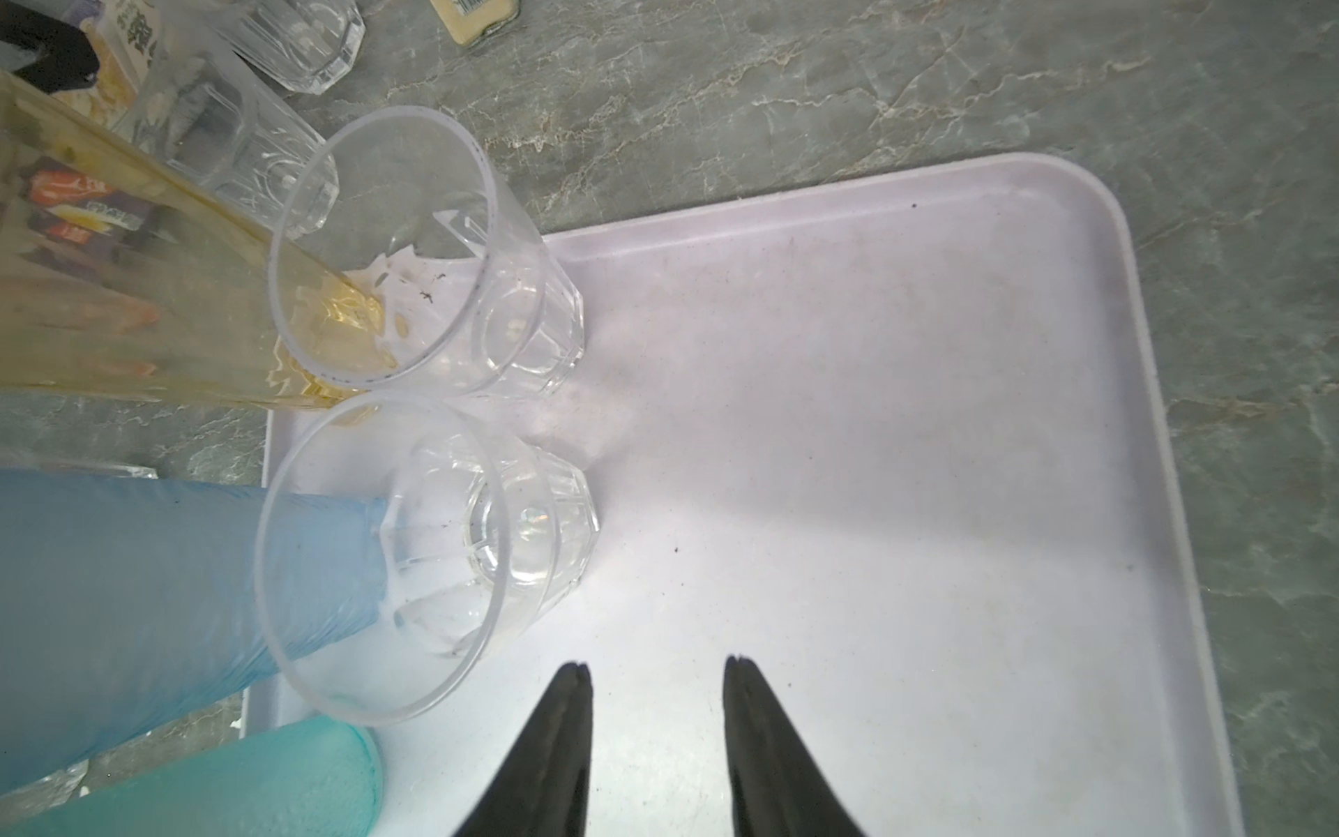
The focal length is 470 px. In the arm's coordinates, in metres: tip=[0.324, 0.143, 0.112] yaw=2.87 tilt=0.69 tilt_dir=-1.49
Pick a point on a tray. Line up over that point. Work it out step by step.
Tray: at (906, 436)
Spot straight below the gripper: (717, 591)
Gap right in the picture ≈ 0.074 m
Gap up in the picture ≈ 0.057 m
Picture right, in the arm's axes = (cos(yaw), sin(yaw)) = (cos(2.87), sin(2.87)) = (-0.963, 0.268)
Picture up, in the arm's axes = (-sin(yaw), cos(yaw)) = (-0.268, -0.963)
Move = gap right · picture right + gap up · picture up = 0.074 · (-0.963, 0.268) + 0.057 · (-0.268, -0.963) = (-0.087, -0.035) m
Target = tip + move = (0.324, 0.143) + (-0.087, -0.035) = (0.237, 0.108) m
Distance to move = √((-0.087)² + (-0.035)²) = 0.094 m
Lined up to begin with (within 0.02 m)? 0.094 ≥ 0.02, so no
